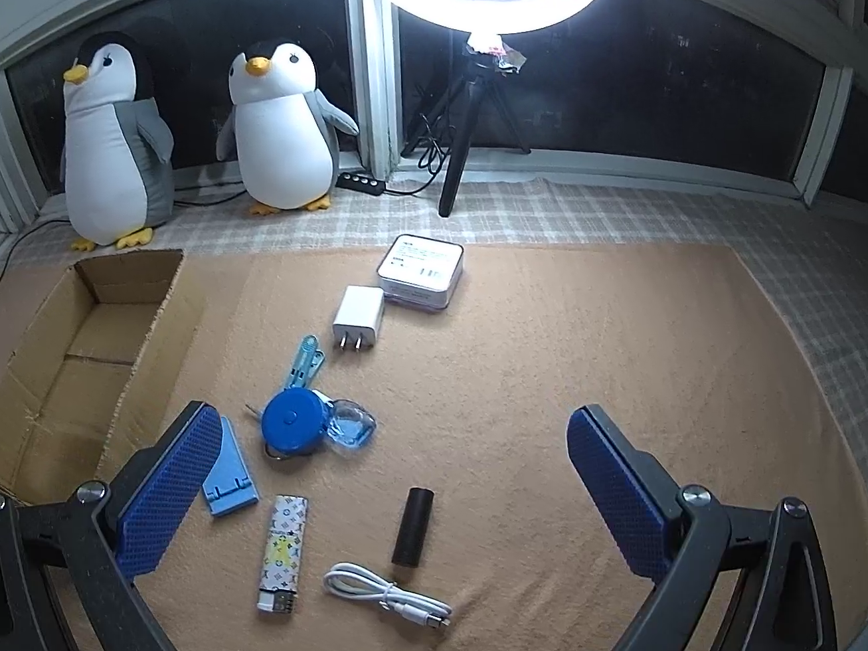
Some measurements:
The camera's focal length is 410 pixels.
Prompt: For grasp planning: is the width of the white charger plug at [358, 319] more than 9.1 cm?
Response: No.

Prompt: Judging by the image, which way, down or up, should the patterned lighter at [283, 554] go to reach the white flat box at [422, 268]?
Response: up

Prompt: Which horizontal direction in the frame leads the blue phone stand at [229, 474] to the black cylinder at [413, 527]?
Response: right

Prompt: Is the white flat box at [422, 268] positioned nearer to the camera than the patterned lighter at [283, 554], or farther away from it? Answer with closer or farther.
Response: farther

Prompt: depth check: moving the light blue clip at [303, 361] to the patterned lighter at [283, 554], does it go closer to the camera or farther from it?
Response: closer

